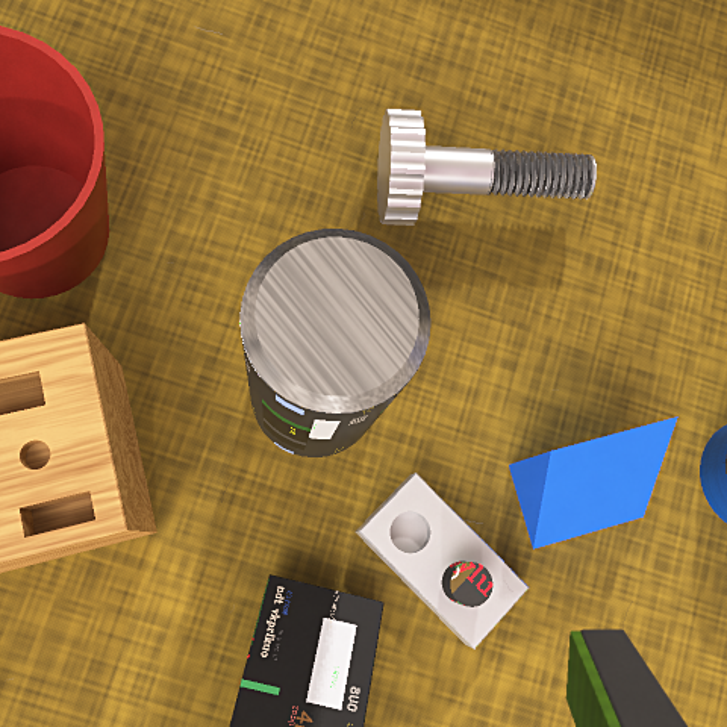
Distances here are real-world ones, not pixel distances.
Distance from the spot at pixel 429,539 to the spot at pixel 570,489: 5.9 cm
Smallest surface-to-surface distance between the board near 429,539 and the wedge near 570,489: 1.5 cm
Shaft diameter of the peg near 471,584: 1.6 cm
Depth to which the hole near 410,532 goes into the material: 0.8 cm
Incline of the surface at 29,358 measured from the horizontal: 0°
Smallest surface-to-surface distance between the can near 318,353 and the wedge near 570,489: 6.2 cm
